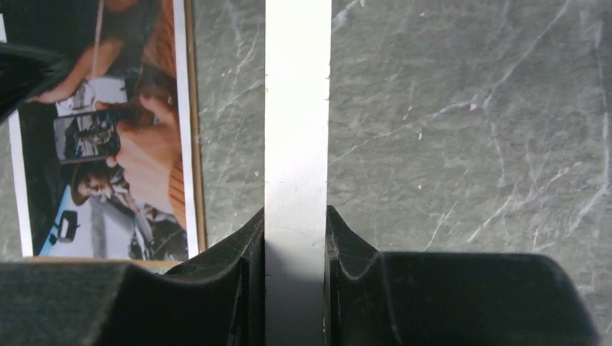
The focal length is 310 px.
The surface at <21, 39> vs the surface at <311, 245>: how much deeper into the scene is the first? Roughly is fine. 36 centimeters.
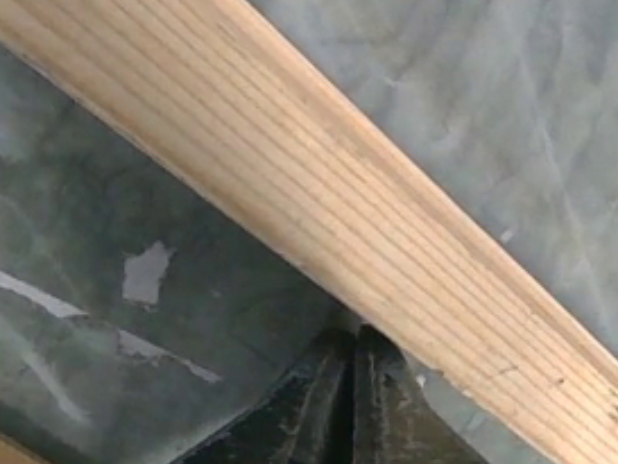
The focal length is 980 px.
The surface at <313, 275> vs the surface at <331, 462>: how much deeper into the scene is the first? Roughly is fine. 3 centimeters.
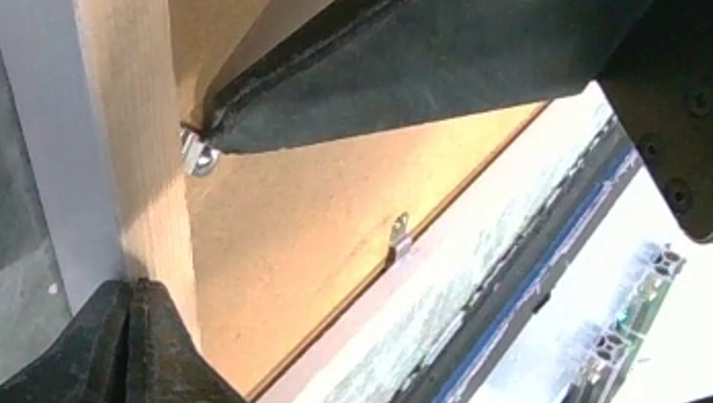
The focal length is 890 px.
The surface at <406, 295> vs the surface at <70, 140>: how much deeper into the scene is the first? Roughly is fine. 21 centimeters.
